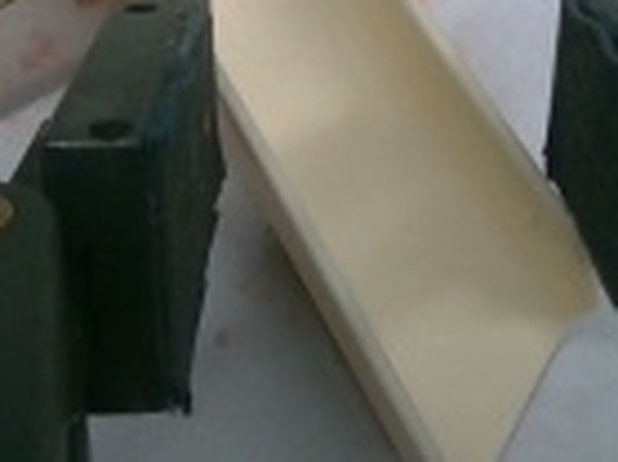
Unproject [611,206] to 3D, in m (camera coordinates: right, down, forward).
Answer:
(0.030, -0.002, 0.094)

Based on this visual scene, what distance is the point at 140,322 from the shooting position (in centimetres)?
8.2

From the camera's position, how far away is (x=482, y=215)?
125 millimetres

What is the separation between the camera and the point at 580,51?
0.318 feet

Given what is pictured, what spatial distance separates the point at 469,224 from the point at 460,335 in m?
0.014

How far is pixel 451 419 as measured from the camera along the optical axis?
0.121m

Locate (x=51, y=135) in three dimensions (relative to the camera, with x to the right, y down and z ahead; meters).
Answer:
(-0.021, -0.008, 0.078)

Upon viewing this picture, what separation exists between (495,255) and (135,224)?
59mm

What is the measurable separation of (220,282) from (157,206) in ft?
0.146

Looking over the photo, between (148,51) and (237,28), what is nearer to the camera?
(148,51)

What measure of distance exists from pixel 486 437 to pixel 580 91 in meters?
0.046

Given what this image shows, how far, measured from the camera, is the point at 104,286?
81 mm

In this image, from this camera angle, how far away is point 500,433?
12.0cm

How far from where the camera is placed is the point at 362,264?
0.123 m

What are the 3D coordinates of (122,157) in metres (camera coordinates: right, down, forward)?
(-0.015, -0.006, 0.077)

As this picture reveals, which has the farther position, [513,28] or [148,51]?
[513,28]

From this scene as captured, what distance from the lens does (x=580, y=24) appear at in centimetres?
9.6

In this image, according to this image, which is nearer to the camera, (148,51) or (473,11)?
(148,51)

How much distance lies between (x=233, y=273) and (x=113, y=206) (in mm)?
45

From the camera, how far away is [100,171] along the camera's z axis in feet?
0.253

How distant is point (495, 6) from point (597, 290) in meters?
0.040
